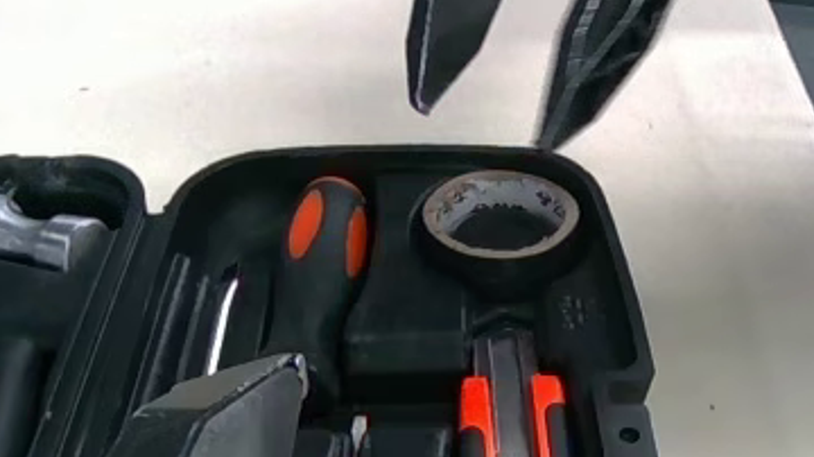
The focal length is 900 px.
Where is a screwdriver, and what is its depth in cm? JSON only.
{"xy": [324, 243], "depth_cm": 27.3}
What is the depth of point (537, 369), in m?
0.254
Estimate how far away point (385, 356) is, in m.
0.250
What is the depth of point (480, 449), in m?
0.231
